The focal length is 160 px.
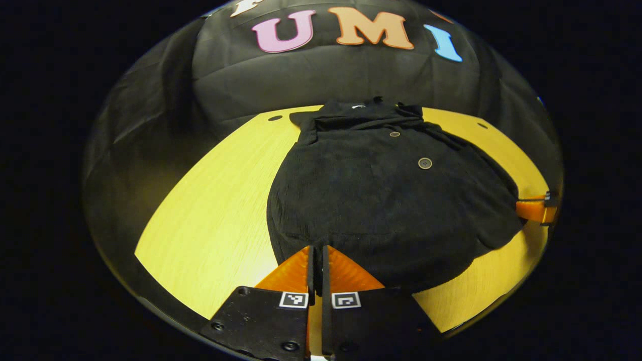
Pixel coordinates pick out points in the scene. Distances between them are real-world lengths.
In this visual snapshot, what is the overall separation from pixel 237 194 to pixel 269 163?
85 millimetres

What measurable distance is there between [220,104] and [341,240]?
909 millimetres

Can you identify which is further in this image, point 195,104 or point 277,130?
point 195,104

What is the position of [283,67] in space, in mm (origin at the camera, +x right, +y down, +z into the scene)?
(-160, -553, 512)

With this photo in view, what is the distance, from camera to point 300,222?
0.520ft

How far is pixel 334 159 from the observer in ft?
0.77

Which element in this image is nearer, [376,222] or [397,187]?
[376,222]

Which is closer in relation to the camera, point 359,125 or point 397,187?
point 397,187

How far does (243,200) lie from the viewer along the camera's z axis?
8.17 inches

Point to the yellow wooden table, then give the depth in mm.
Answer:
(214, 215), 190 mm

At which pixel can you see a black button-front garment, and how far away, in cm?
[381,201], 16.4 cm

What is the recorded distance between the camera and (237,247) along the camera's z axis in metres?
0.15

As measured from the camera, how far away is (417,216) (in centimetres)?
14.0

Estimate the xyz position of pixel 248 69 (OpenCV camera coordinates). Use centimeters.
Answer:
(-33.5, -58.3, 51.0)

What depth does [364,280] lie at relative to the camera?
0.258 ft

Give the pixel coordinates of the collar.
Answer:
(366,109)

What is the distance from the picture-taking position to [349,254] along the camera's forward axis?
126 millimetres

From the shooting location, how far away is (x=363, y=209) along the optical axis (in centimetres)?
16.0

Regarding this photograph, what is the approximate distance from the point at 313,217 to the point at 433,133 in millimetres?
298

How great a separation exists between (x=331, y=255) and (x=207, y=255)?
0.505ft
